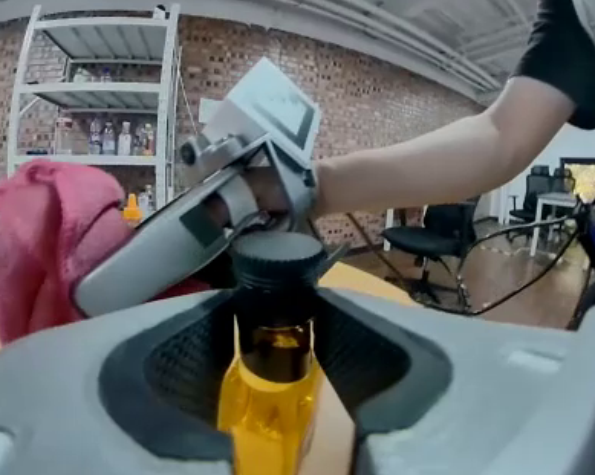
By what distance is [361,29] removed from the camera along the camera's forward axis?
1.951 m

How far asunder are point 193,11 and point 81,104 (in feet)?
4.157

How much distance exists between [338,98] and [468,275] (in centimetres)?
224.0

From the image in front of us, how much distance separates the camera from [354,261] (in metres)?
2.518

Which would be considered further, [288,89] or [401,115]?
[401,115]

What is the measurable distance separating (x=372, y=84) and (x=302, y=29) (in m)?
1.033

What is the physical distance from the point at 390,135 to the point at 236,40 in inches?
80.45

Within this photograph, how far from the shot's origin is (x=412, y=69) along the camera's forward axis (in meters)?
2.427

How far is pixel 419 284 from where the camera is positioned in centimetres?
171.9

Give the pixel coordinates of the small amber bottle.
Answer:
[268, 407]

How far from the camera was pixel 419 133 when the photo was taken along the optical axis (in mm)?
2759

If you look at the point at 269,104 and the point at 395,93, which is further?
the point at 395,93

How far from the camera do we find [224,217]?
12.2 centimetres

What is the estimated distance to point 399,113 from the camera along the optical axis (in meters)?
2.522

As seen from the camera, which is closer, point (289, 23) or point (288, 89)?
point (288, 89)

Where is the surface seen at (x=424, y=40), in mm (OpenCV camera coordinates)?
(1698, -2358, 2055)

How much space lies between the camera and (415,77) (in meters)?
2.507

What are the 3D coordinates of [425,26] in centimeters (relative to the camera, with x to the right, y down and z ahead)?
(181.5, -264.5, 205.1)
